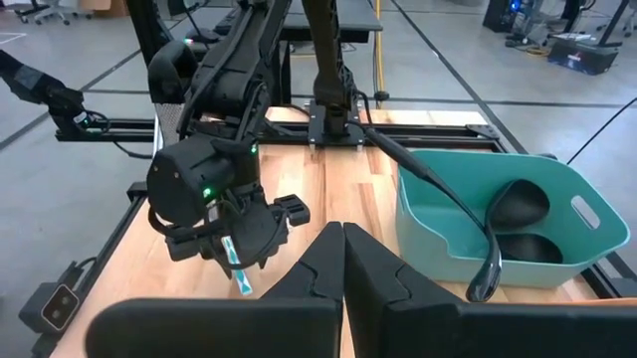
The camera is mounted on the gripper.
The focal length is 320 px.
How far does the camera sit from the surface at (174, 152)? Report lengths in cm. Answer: 28.1
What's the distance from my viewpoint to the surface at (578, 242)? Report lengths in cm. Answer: 45.8
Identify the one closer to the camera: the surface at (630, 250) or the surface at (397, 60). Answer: surface at (630, 250)
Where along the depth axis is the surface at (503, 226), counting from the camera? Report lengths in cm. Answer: 51.7
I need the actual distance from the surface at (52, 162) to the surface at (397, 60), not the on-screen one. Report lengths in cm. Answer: 345.4
